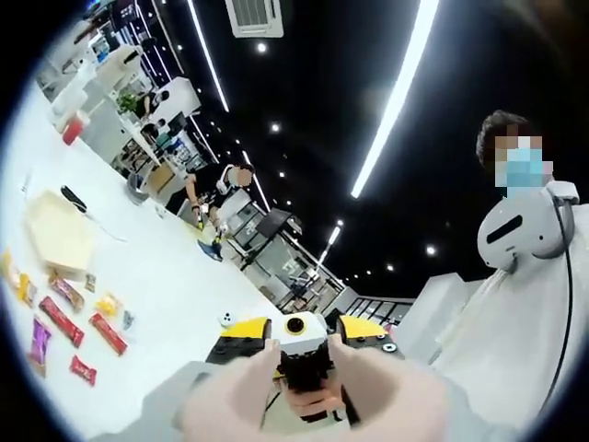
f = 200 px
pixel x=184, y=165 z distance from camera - 4.82 m.
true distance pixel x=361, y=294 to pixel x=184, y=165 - 7.57 m.
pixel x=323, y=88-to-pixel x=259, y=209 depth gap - 3.89 m.
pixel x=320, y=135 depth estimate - 2.93 m.
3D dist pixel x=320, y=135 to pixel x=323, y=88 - 0.89 m.
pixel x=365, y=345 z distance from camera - 0.07 m.
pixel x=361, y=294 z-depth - 6.92 m.
